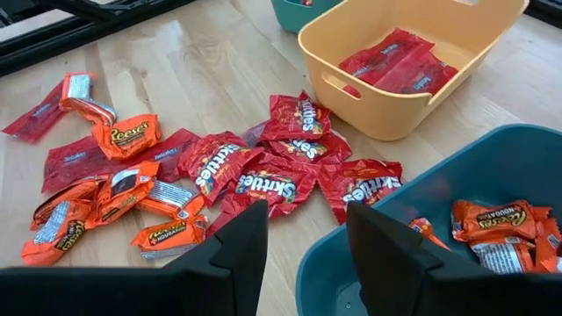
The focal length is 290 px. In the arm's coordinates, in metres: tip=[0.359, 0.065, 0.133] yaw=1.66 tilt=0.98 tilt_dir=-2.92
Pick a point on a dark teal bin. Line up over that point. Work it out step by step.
Dark teal bin: pixel (504, 169)
Spot straight below the gripper: (325, 262)
Gap right in the image ≈ 0.140 m
Gap up in the image ≈ 0.070 m
Image right, in the arm's axes = (cos(yaw), sin(yaw)) = (cos(1.66), sin(1.66)) = (-0.089, 0.996)
Image up, in the arm's axes = (-sin(yaw), cos(yaw)) = (-0.996, -0.089)
Move = gap right · image right + gap up · image up = 0.140 · (-0.089, 0.996) + 0.070 · (-0.996, -0.089) = (-0.082, 0.133) m
New position = tip + move = (0.359, 0.065) + (-0.082, 0.133) = (0.277, 0.198) m
Distance to move = √((-0.082)² + 0.133²) = 0.156 m
Lined up before moving (within 0.02 m)? 0.156 ≥ 0.02, so no
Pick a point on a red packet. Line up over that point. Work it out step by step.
Red packet: pixel (36, 122)
Spot straight below the gripper: (325, 262)
Gap right in the image ≈ -0.368 m
Gap up in the image ≈ 0.211 m
Image right, in the arm's axes = (cos(yaw), sin(yaw)) = (cos(1.66), sin(1.66)) = (-0.089, 0.996)
Image up, in the arm's axes = (-sin(yaw), cos(yaw)) = (-0.996, -0.089)
Move = gap right · image right + gap up · image up = -0.368 · (-0.089, 0.996) + 0.211 · (-0.996, -0.089) = (-0.177, -0.385) m
New position = tip + move = (0.359, 0.065) + (-0.177, -0.385) = (0.182, -0.320) m
Distance to move = √((-0.177)² + (-0.385)²) = 0.424 m
Lined up before moving (within 0.02 m)? 0.424 ≥ 0.02, so no
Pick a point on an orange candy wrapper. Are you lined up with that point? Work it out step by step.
Orange candy wrapper: pixel (124, 139)
Spot straight below the gripper: (325, 262)
Gap right in the image ≈ -0.215 m
Gap up in the image ≈ 0.156 m
Image right, in the arm's axes = (cos(yaw), sin(yaw)) = (cos(1.66), sin(1.66)) = (-0.089, 0.996)
Image up, in the arm's axes = (-sin(yaw), cos(yaw)) = (-0.996, -0.089)
Move = gap right · image right + gap up · image up = -0.215 · (-0.089, 0.996) + 0.156 · (-0.996, -0.089) = (-0.136, -0.228) m
New position = tip + move = (0.359, 0.065) + (-0.136, -0.228) = (0.223, -0.163) m
Distance to move = √((-0.136)² + (-0.228)²) = 0.265 m
Lined up (within 0.02 m)? 0.265 ≥ 0.02, so no
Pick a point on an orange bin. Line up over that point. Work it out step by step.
Orange bin: pixel (463, 25)
Spot straight below the gripper: (325, 262)
Gap right in the image ≈ 0.181 m
Gap up in the image ≈ 0.268 m
Image right, in the arm's axes = (cos(yaw), sin(yaw)) = (cos(1.66), sin(1.66)) = (-0.089, 0.996)
Image up, in the arm's axes = (-sin(yaw), cos(yaw)) = (-0.996, -0.089)
Move = gap right · image right + gap up · image up = 0.181 · (-0.089, 0.996) + 0.268 · (-0.996, -0.089) = (-0.283, 0.156) m
New position = tip + move = (0.359, 0.065) + (-0.283, 0.156) = (0.076, 0.221) m
Distance to move = √((-0.283)² + 0.156²) = 0.323 m
Lined up before moving (within 0.02 m)? 0.323 ≥ 0.02, so no
